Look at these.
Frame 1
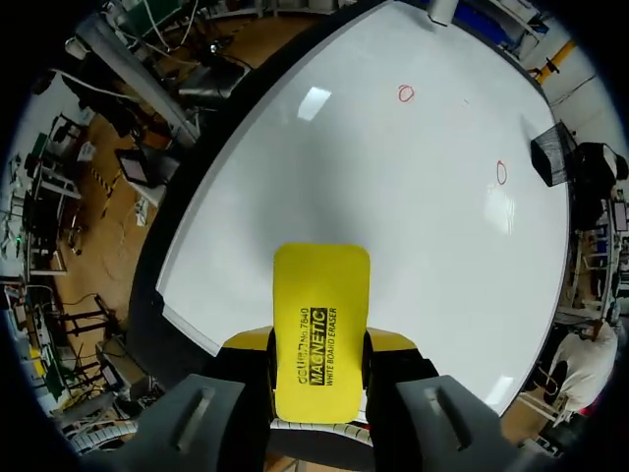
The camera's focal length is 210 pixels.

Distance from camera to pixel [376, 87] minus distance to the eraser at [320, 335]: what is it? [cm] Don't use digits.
Eleven centimetres.

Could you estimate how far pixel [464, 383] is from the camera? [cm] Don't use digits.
Seventeen centimetres.

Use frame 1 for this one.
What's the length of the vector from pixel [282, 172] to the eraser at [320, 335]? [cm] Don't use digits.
Sixteen centimetres.

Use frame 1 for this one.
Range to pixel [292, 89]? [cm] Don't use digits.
Twenty-one centimetres.

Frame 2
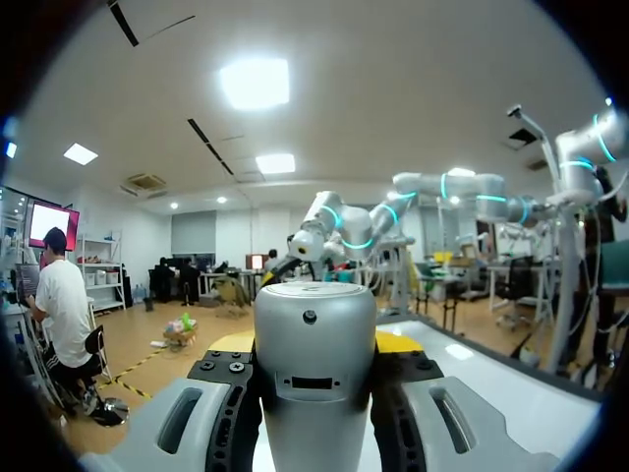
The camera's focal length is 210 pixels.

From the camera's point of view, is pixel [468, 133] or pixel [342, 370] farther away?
Pixel [468, 133].

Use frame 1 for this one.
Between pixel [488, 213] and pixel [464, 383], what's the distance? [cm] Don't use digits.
Twenty-two centimetres.

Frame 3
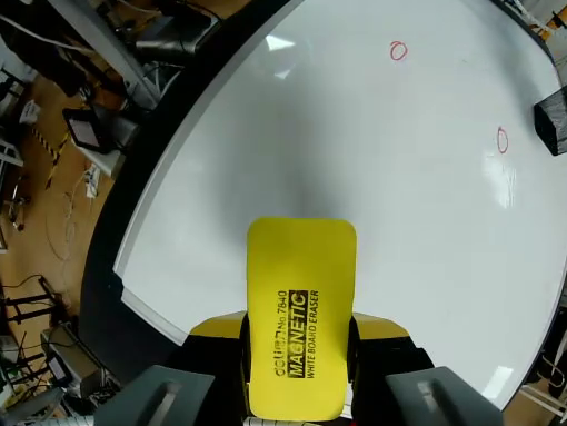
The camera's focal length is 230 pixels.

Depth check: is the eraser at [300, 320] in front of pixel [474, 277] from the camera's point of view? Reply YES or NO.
YES.

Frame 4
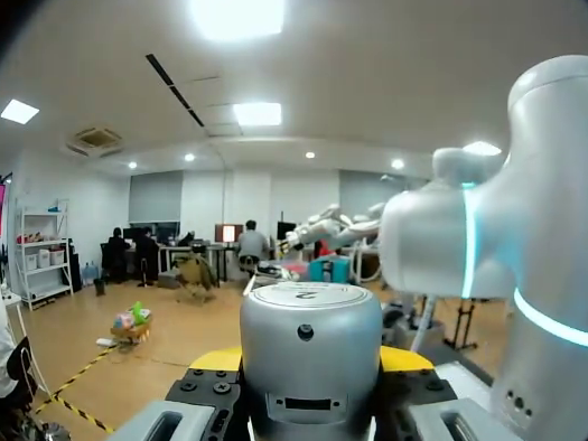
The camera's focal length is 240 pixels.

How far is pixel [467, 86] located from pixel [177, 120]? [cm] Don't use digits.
Three hundred fifty-six centimetres.

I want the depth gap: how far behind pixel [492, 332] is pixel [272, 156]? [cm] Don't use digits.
Two hundred seventy-one centimetres.

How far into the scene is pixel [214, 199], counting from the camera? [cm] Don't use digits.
Four hundred seventy-six centimetres.

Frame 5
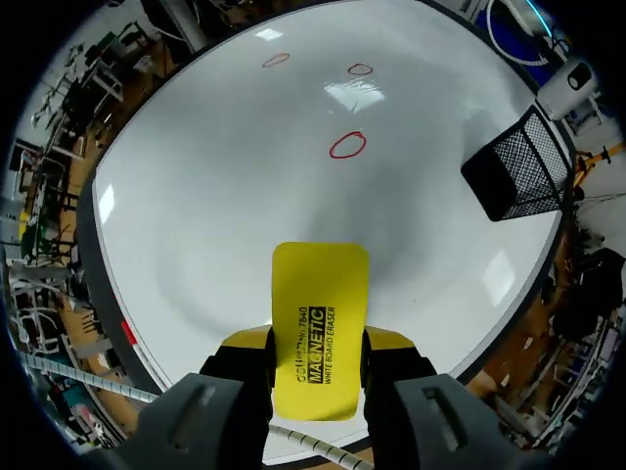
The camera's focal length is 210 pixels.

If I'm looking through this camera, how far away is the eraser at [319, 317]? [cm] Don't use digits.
Nine centimetres.

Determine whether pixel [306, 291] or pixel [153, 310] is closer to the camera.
Pixel [306, 291].

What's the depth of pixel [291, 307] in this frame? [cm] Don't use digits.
Nine centimetres.

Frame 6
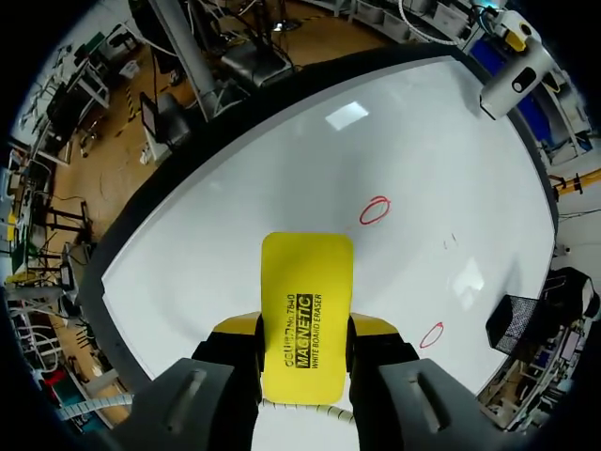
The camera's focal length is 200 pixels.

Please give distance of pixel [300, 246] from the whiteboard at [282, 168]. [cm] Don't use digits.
Twelve centimetres.

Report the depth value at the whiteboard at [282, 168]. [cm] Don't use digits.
Nineteen centimetres.

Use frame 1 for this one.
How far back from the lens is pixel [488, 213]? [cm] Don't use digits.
Nineteen centimetres.

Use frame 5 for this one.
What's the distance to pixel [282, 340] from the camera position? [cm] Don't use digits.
Nine centimetres.

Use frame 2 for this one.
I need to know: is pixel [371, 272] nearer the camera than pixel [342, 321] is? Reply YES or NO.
NO.

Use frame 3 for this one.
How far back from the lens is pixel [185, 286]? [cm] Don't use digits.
Nineteen centimetres.

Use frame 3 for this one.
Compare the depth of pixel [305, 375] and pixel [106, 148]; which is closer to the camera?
Pixel [305, 375].

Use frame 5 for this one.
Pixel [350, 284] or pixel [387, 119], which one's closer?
Pixel [350, 284].

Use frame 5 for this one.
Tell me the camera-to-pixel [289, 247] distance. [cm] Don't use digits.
Ten centimetres.

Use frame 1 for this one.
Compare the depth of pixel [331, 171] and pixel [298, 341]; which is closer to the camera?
Pixel [298, 341].

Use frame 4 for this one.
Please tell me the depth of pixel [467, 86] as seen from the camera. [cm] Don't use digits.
One hundred sixty-seven centimetres.

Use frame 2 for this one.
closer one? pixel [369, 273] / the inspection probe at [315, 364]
The inspection probe at [315, 364].

